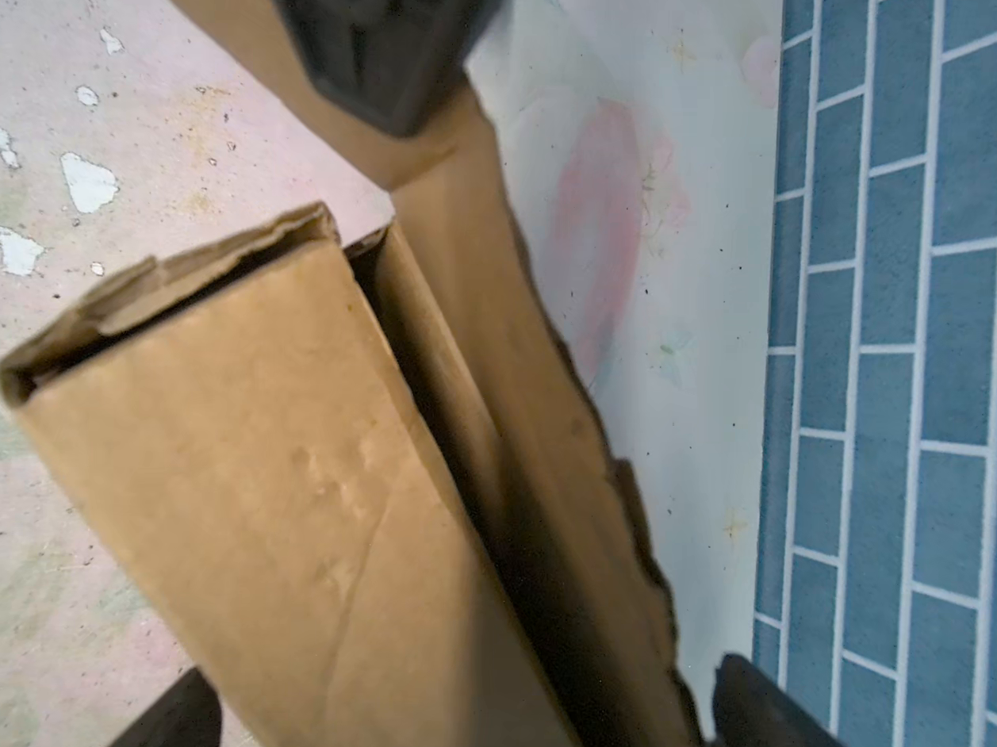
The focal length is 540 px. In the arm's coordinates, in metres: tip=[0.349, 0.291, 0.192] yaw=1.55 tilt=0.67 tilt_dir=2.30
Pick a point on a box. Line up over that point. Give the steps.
Box: at (313, 427)
Going straight down, the gripper lands at: (450, 688)
Error right in the image ≈ -0.025 m
Error up in the image ≈ 0.044 m
Image right, in the arm's axes = (cos(yaw), sin(yaw)) = (cos(1.55), sin(1.55)) = (0.021, 1.000)
Image up, in the arm's axes = (-sin(yaw), cos(yaw)) = (-1.000, 0.021)
Move = error right · image right + error up · image up = -0.025 · (0.021, 1.000) + 0.044 · (-1.000, 0.021) = (-0.045, -0.024) m
Goal = tip + move = (0.349, 0.291) + (-0.045, -0.024) = (0.304, 0.267) m
Distance to move = √((-0.045)² + (-0.024)²) = 0.051 m
Lined up before the move (within 0.02 m)? 0.051 ≥ 0.02, so no
